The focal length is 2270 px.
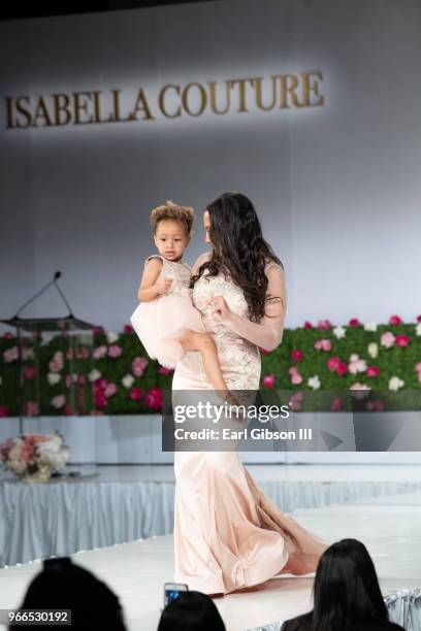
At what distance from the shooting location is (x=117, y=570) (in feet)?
30.0

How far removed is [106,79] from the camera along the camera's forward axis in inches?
708

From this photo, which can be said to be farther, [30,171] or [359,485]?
[30,171]

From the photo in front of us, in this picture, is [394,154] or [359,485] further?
[394,154]

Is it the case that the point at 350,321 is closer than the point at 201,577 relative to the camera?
No

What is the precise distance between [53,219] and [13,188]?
1.40 feet

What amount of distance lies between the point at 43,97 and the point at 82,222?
1.04 m

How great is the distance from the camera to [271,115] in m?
17.5

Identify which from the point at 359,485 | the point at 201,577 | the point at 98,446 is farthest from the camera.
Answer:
the point at 98,446

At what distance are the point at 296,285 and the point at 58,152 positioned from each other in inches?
94.5

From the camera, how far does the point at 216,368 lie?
7.49m

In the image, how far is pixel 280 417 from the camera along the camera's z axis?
27.7 feet

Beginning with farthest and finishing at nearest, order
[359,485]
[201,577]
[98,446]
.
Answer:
[98,446], [359,485], [201,577]

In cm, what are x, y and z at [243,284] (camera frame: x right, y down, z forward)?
(11, -10, 753)

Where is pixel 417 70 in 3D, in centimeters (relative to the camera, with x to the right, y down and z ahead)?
(154, -183, 1689)

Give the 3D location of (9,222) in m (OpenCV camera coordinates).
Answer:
(-1.63, -0.76, 18.44)

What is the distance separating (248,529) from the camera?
299 inches

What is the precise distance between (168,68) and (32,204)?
5.25 feet

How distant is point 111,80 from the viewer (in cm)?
1798

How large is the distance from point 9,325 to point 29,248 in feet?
4.50

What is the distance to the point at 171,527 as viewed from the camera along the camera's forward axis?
1407cm

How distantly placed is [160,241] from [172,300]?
0.24m

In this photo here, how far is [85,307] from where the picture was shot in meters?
18.1
